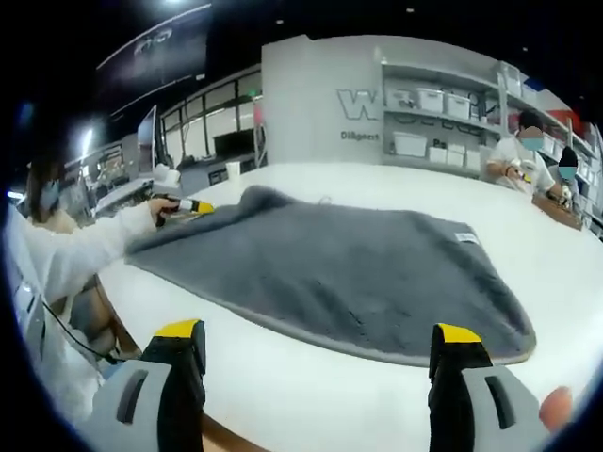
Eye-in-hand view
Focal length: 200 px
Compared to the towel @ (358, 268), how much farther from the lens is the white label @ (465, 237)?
My estimate is 4.4 cm.
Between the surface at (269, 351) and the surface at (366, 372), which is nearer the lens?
The surface at (366, 372) is nearer the lens.
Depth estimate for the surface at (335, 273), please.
Around 24.5 cm.
